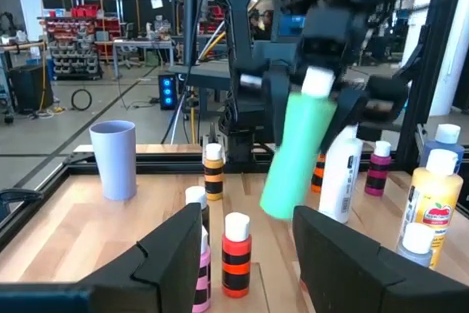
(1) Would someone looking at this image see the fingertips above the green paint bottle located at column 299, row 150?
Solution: no
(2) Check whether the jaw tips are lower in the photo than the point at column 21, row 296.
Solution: no
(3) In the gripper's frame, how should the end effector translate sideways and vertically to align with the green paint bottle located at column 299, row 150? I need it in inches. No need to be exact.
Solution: right 3 in, then down 2 in
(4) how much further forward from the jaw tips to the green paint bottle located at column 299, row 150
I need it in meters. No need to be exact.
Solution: approximately 0.22 m
